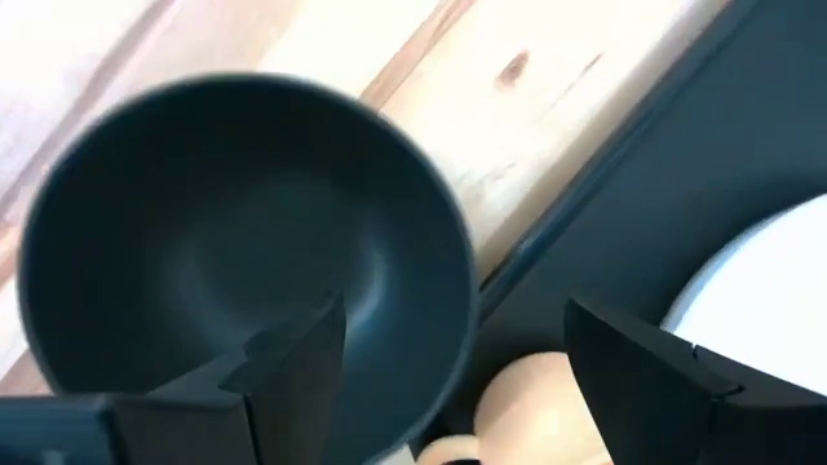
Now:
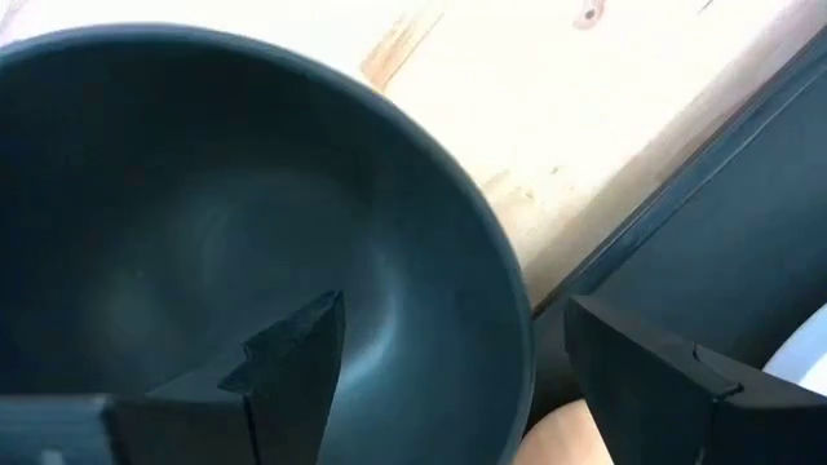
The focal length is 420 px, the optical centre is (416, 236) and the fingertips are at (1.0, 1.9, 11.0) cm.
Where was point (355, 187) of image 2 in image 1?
[349, 190]
